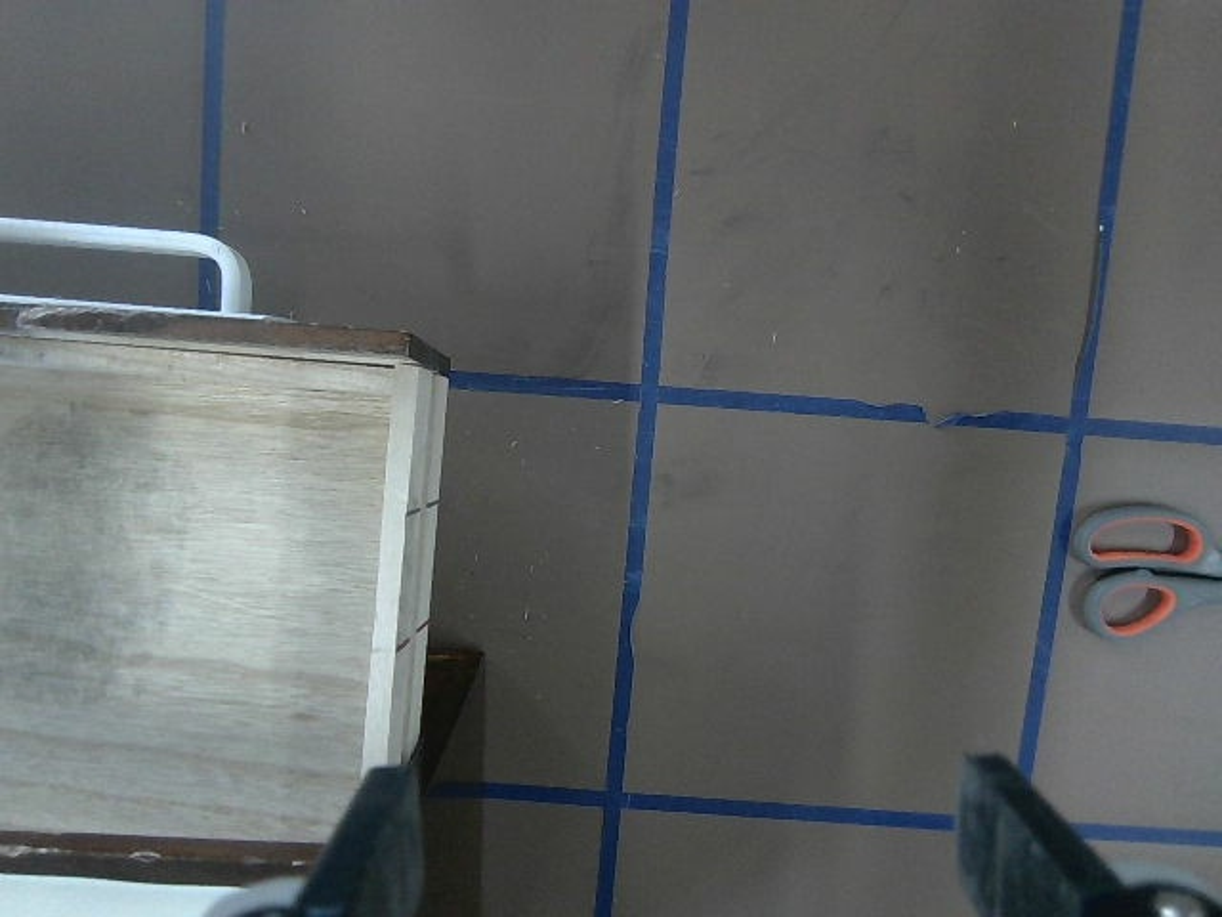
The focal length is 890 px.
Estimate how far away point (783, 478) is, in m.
0.496
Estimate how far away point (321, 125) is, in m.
0.472
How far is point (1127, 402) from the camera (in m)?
0.490
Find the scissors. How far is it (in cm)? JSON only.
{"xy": [1173, 577], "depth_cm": 49.4}
